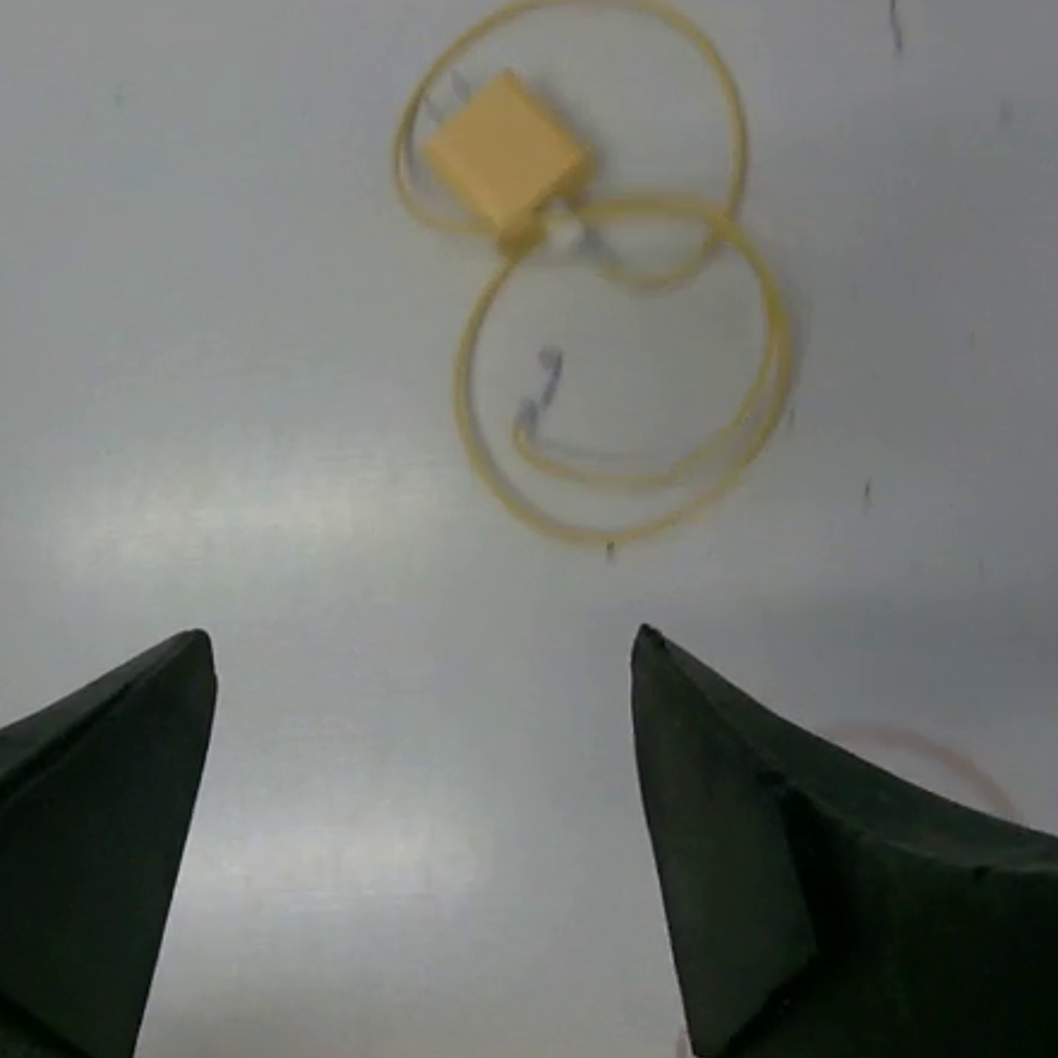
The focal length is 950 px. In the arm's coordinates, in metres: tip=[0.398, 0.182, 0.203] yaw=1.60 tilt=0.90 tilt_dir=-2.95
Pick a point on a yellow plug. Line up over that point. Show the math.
Yellow plug: pixel (505, 149)
Where the gripper would land: (548, 594)
Gap right in the image ≈ -0.011 m
Gap up in the image ≈ 0.148 m
Image right, in the arm's axes = (cos(yaw), sin(yaw)) = (cos(1.60), sin(1.60)) = (-0.029, 1.000)
Image up, in the arm's axes = (-sin(yaw), cos(yaw)) = (-1.000, -0.029)
Move = gap right × image right + gap up × image up = -0.011 × (-0.029, 1.000) + 0.148 × (-1.000, -0.029) = (-0.148, -0.015) m
New position = tip + move = (0.398, 0.182) + (-0.148, -0.015) = (0.250, 0.167) m
Distance to move = √((-0.148)² + (-0.015)²) = 0.149 m
Lined up already (within 0.02 m)? 0.149 ≥ 0.02, so no
